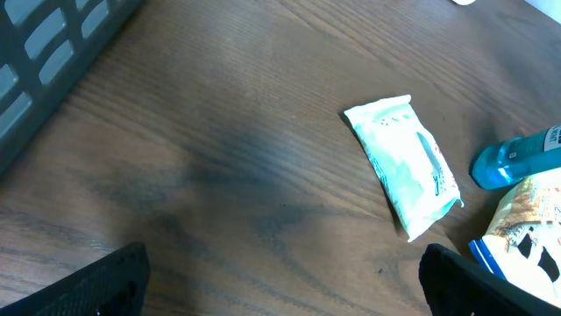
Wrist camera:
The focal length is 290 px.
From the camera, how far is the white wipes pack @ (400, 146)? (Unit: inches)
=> Approximately 9.5 in.
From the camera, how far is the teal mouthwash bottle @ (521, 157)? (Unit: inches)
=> Approximately 11.0 in.
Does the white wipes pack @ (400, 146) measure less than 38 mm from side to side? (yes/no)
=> No.
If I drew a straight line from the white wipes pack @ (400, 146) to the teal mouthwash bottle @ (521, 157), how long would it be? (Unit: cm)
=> Approximately 14.2 cm.
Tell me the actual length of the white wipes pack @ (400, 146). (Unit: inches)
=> Approximately 4.5 in.
